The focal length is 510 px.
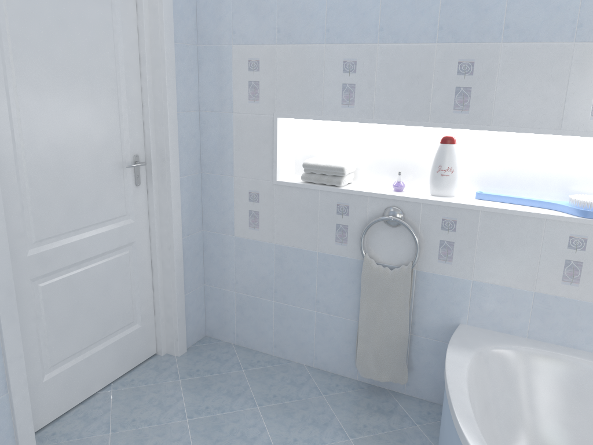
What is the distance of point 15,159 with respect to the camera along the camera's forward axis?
1.97 m

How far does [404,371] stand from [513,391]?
0.51 meters

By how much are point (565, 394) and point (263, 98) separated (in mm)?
1877

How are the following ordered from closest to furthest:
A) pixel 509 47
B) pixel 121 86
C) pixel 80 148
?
pixel 509 47, pixel 80 148, pixel 121 86

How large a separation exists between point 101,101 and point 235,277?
117 cm

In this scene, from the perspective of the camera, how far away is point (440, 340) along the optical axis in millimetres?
2421

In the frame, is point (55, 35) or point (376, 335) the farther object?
point (376, 335)

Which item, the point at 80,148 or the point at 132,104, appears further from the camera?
the point at 132,104

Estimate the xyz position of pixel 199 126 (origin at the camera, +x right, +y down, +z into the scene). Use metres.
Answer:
(-0.52, -0.52, 2.77)

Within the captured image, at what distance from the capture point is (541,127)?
6.63 feet

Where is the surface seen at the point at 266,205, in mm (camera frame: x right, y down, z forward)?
(-156, -90, 2691)

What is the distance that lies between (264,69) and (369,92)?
0.55 m

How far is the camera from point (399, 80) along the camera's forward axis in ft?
7.31

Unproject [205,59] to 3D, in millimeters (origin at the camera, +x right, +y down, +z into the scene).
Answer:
(-471, -840, 2655)

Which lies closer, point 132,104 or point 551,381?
point 551,381

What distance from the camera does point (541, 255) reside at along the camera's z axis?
6.99 feet

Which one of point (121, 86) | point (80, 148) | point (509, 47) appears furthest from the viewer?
point (121, 86)

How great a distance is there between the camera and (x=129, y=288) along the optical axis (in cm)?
263

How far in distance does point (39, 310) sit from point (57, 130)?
76 centimetres

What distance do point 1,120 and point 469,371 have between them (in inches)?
79.2

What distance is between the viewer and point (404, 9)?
7.05 feet

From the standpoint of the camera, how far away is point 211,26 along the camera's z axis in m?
2.59

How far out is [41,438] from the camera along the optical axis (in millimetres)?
2210
